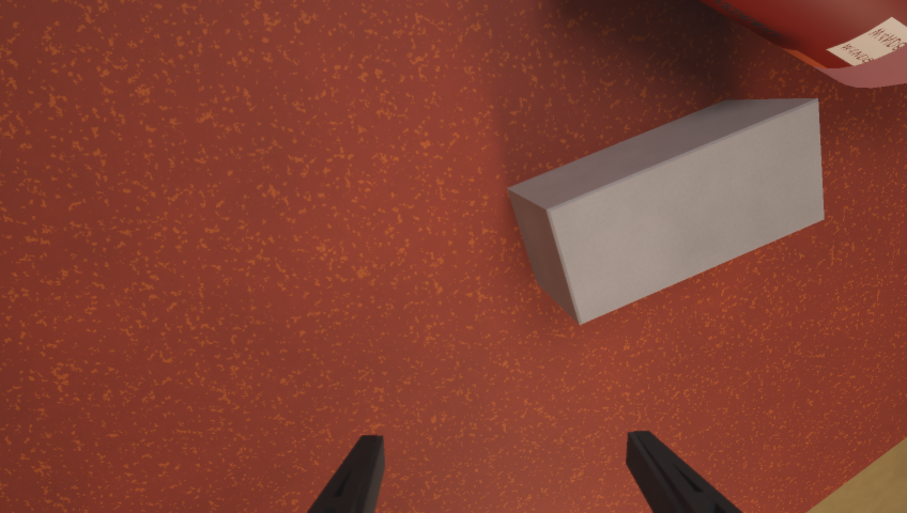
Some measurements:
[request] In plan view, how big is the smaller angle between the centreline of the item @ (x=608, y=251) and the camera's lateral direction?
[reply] About 20°
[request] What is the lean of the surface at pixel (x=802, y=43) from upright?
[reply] About 3°
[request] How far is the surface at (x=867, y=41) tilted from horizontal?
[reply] About 64°
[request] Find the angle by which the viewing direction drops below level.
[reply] About 69°
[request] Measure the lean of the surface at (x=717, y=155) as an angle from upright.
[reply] About 90°
